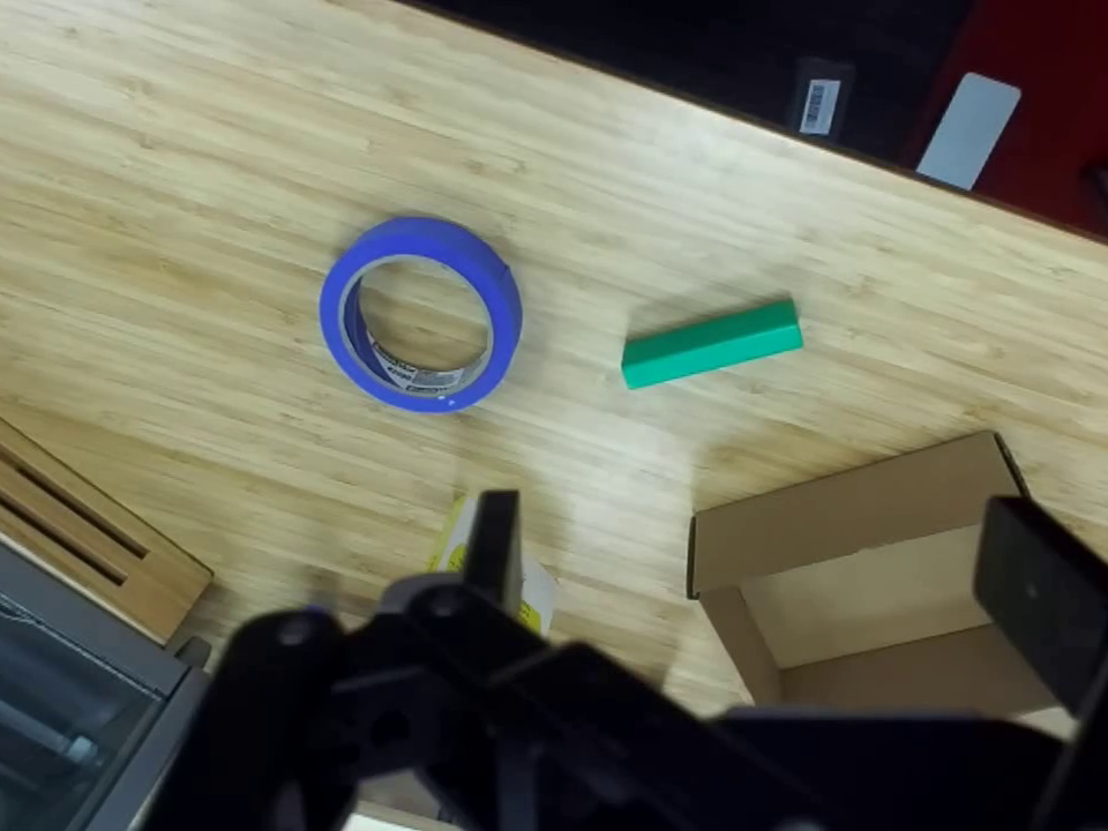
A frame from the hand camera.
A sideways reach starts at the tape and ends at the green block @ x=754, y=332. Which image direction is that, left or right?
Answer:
right
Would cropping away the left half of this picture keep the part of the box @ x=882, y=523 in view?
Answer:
yes
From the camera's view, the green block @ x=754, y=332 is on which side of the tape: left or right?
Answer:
right
